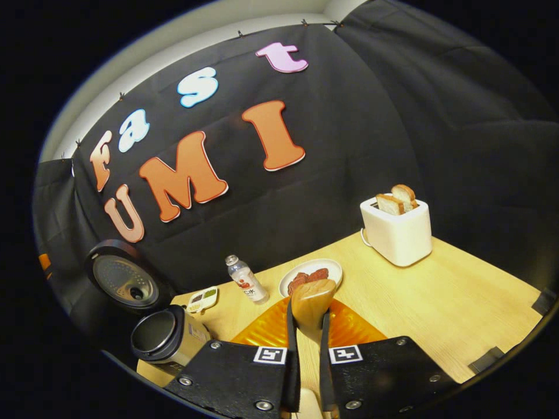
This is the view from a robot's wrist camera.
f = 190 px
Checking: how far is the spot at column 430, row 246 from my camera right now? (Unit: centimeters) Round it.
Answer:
Around 33 centimeters.
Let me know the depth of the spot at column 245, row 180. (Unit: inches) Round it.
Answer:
About 27 inches.
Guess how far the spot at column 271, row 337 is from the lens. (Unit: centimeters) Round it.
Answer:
That's 8 centimeters.
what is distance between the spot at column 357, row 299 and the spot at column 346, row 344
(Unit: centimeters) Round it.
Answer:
Around 35 centimeters, point to point.
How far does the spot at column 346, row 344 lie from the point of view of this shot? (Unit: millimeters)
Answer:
I'd estimate 68 millimeters.
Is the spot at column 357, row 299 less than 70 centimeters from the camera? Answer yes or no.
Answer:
yes
